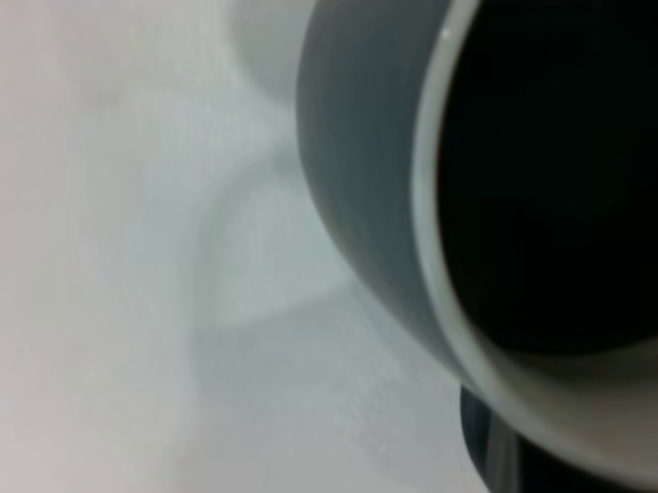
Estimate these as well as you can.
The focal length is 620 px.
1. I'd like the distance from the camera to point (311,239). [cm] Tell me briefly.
Point (311,239) is at a depth of 17.5 centimeters.
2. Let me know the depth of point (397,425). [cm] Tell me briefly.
The camera sees point (397,425) at a depth of 19.6 centimeters.
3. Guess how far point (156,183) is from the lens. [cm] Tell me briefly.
From the lens, point (156,183) is about 16.5 centimeters away.
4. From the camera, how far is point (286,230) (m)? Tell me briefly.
Point (286,230) sits 0.173 meters from the camera.
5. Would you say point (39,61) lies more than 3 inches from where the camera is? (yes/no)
yes
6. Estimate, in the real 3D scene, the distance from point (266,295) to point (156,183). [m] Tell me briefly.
Straight-line distance, point (266,295) to point (156,183): 0.043 meters.
